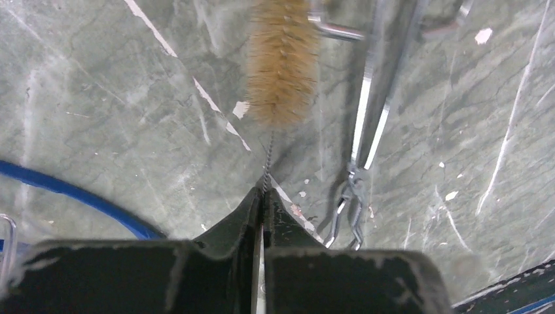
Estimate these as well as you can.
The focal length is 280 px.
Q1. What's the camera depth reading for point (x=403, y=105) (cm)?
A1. Point (x=403, y=105) sits about 13.7 centimetres away.

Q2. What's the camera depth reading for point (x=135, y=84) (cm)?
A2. Point (x=135, y=84) sits about 11.4 centimetres away.

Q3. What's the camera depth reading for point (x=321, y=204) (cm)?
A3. Point (x=321, y=204) sits about 16.3 centimetres away.

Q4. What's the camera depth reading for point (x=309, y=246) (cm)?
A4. Point (x=309, y=246) sits about 7.4 centimetres away.

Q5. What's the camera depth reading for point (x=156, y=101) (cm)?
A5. Point (x=156, y=101) sits about 11.8 centimetres away.

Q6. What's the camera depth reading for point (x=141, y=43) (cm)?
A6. Point (x=141, y=43) sits about 10.6 centimetres away.

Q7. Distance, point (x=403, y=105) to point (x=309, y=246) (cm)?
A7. Estimated: 9.5 centimetres.

